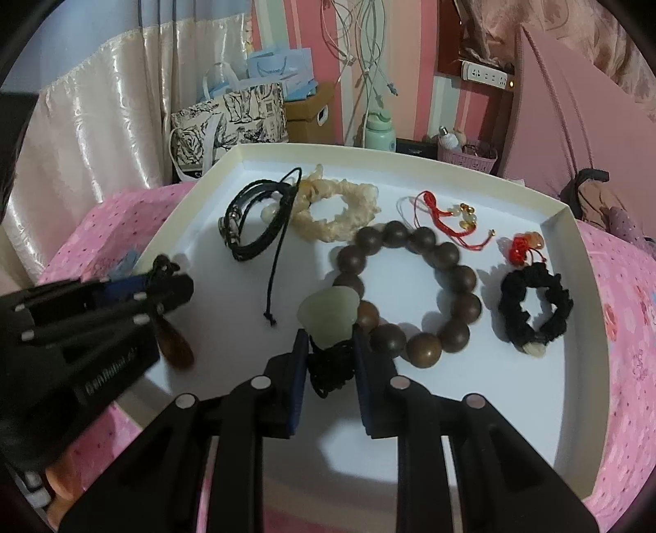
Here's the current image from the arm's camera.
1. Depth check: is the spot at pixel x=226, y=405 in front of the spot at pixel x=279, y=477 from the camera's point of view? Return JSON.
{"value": true}
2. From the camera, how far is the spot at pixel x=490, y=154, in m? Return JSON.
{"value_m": 0.636}
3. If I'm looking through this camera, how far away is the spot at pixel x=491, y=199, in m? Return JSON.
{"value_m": 0.180}
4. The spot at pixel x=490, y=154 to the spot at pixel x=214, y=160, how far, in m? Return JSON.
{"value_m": 0.792}
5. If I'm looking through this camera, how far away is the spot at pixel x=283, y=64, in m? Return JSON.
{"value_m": 0.536}
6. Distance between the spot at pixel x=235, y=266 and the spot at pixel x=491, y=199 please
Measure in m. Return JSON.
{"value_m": 0.216}
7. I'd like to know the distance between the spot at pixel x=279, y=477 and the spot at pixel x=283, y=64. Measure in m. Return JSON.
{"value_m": 0.822}
